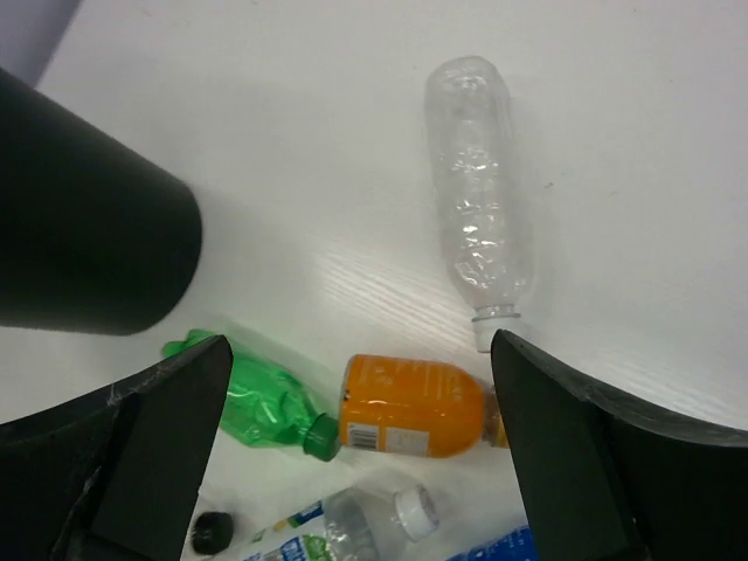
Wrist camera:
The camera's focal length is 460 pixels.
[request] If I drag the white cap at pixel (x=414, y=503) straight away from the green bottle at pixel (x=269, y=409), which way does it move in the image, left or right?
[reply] right
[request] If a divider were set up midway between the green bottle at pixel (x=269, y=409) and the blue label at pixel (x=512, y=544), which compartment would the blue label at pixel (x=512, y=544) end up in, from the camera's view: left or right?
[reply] right
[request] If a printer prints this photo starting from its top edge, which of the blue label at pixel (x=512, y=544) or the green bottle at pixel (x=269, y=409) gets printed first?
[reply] the green bottle
